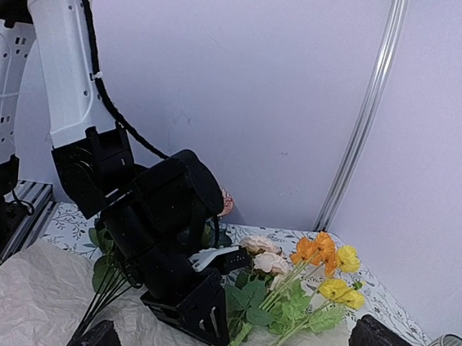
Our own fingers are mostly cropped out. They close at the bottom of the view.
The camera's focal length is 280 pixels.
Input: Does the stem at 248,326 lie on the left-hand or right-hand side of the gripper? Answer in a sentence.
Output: From the hand's current position, the stem at 248,326 is to the right.
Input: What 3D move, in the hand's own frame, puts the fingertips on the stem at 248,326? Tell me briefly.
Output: It's 2.1 centimetres right, 21.8 centimetres down and 17.4 centimetres forward.
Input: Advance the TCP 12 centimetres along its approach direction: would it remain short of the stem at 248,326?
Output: Yes
